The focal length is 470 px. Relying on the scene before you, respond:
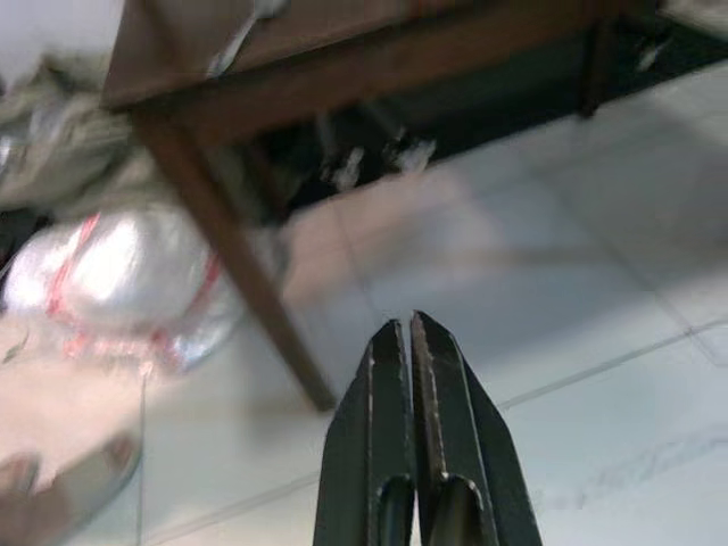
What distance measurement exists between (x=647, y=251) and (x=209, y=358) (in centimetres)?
91.7

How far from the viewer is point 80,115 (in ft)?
3.025

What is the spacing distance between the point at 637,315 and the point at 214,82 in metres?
0.809

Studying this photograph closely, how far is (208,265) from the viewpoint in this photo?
3.021 ft

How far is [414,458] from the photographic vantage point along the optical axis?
0.070 metres

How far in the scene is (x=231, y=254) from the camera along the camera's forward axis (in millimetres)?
519

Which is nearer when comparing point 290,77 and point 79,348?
point 290,77

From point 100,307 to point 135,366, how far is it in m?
0.173

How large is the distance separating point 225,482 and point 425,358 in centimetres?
82.8

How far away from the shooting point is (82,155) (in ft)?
2.874

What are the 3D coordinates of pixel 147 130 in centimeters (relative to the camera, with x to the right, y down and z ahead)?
(-19.0, -12.3, 39.8)

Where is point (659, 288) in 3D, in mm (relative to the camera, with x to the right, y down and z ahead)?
(554, 31, 870)

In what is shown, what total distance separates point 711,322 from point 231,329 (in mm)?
914

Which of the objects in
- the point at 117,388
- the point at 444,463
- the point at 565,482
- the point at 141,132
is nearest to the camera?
the point at 444,463

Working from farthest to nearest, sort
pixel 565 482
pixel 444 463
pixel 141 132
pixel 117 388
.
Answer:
pixel 117 388, pixel 565 482, pixel 141 132, pixel 444 463

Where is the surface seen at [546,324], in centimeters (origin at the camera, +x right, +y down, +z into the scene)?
(33.7, 9.9, 86.6)

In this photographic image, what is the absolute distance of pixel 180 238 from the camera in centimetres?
89.2

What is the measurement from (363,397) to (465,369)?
20 millimetres

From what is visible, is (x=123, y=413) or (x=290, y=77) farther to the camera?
(x=123, y=413)

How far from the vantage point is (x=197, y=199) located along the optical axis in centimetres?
45.8

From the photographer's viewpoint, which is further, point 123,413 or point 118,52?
point 123,413

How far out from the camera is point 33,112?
97.5 cm

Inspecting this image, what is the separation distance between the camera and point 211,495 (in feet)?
2.578
